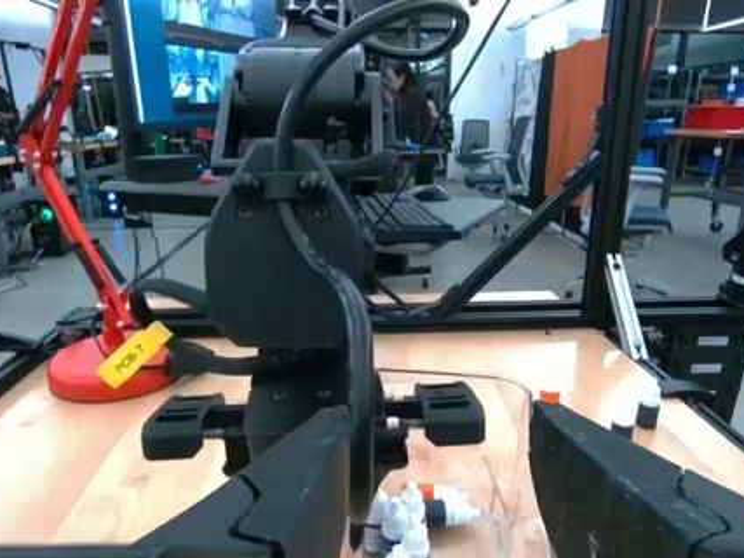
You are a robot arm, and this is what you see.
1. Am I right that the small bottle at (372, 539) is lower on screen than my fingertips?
Yes.
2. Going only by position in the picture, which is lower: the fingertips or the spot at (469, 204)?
The fingertips are lower in the picture.
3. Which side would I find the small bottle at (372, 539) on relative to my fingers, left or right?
Should be left.
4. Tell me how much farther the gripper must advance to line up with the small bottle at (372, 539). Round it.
Something like 0.21 m.
